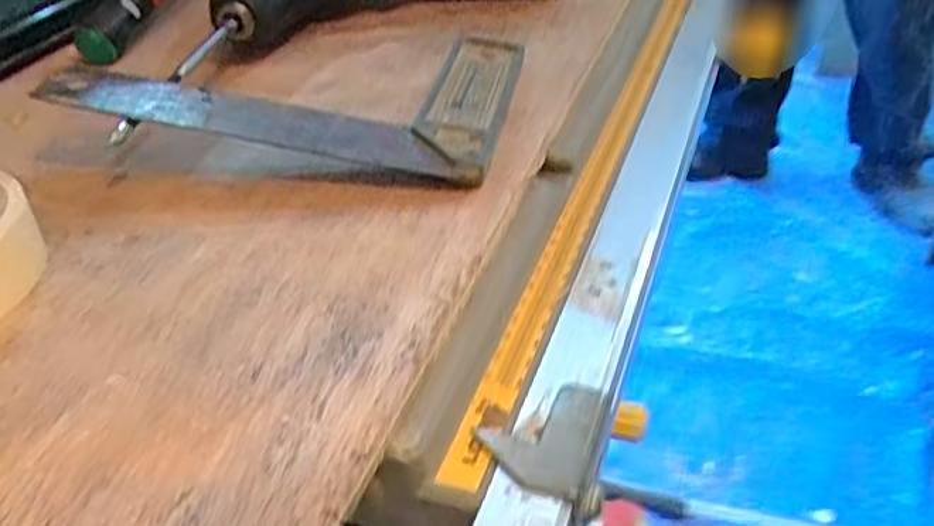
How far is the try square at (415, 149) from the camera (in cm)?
37.9
